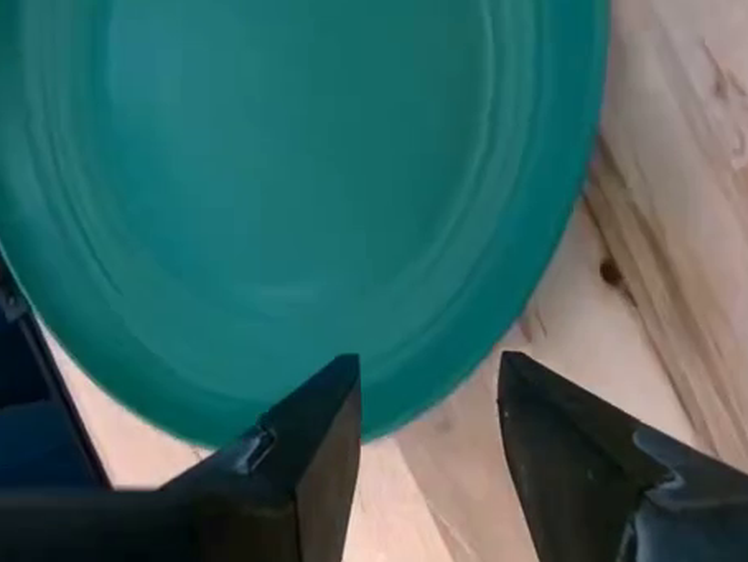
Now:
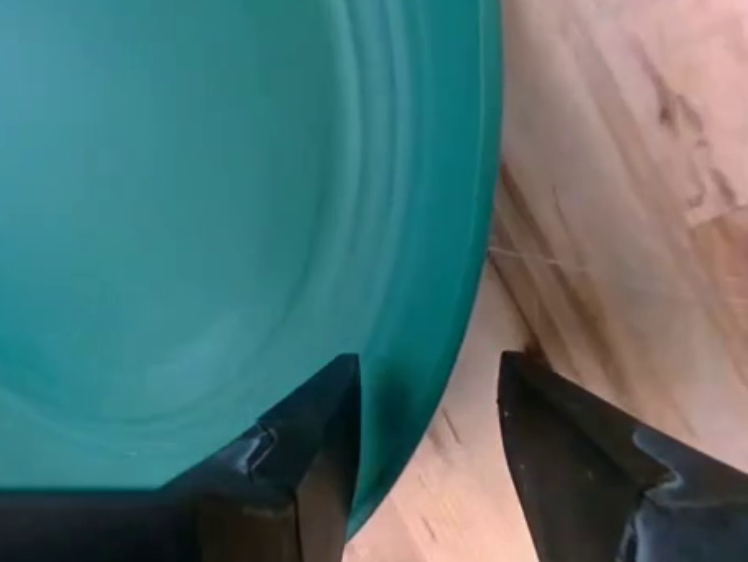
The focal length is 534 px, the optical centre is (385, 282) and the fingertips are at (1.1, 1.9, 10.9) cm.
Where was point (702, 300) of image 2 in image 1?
[742, 226]
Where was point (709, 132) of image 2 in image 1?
out of view
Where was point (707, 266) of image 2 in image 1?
[746, 200]
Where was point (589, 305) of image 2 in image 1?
[655, 231]
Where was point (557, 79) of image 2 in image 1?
[640, 64]
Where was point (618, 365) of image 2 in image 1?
[676, 280]
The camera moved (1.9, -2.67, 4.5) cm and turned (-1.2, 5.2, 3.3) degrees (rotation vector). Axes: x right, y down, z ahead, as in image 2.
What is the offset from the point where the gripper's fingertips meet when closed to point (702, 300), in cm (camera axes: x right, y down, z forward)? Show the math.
Same point in image 1: (742, 226)
Lens distortion: small
Without the rotation = (742, 226) rotated by (1.2, -5.2, -3.3) degrees = (673, 200)
Shift in y = 200 - 300 = -100 px
Pixels from centre = 200 - 282 = -82 px
Depth = (focal length * move down - pixels from centre * move ahead) / shift = (534 * (-2.67) - (-82) * 4.5) / (-100) = (-1425.78 - (-369)) / (-100) = -1056.78 / (-100) = 10.6 cm
Right of the camera = (x - centre x) * depth / focal length = (702 - 385) * 10.6 / 534 = 6.3 cm
Down from the camera = (y - centre y) * depth / focal length = (300 - 282) * 10.6 / 534 = 0.4 cm
From the fingertips = (right, down, depth) - fingertips = (6.3, 0.4, 10.6) - (1.1, 1.9, 10.9) = (5.2, -1.5, -0.3) cm
Would closing now pinch that exact spot? no
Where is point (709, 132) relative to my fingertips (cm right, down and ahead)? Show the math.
Same point in image 1: out of view, so can't triangulate
Depth by eye ~ 9.6 cm
Right of the camera = (x - centre x) * depth / focal length = (709 - 385) * 9.6 / 534 = 5.8 cm
Down from the camera = (y - centre y) * depth / focal length = (132 - 282) * 9.6 / 534 = -2.7 cm
From the fingertips = (right, down, depth) - fingertips = (5.8, -2.7, 9.6) - (1.1, 1.9, 10.9) = (4.7, -4.6, -1.3) cm
Would closing now pinch that exact spot? no
